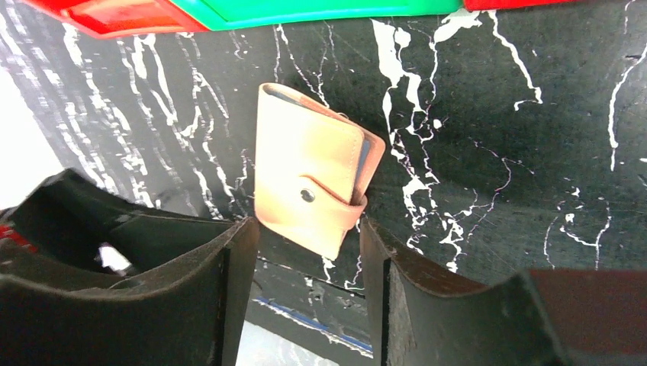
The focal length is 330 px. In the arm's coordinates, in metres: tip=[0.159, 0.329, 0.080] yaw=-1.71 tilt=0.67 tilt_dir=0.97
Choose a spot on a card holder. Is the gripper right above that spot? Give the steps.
Card holder: pixel (320, 154)
Where the gripper would land: (364, 173)
Error right in the picture ~ -0.022 m
Error up in the picture ~ 0.009 m
Picture right, in the arm's axes = (cos(yaw), sin(yaw)) = (cos(-1.71), sin(-1.71)) = (-0.139, -0.990)
Picture up, in the arm's axes = (-sin(yaw), cos(yaw)) = (0.990, -0.139)
Move = error right * picture right + error up * picture up = -0.022 * (-0.139, -0.990) + 0.009 * (0.990, -0.139) = (0.012, 0.021) m
Goal = tip + move = (0.159, 0.329) + (0.012, 0.021) = (0.171, 0.350) m
Length of the move = sqrt(0.012**2 + 0.021**2) = 0.024 m
Lined up (within 0.02 m)? 0.024 >= 0.02, so no
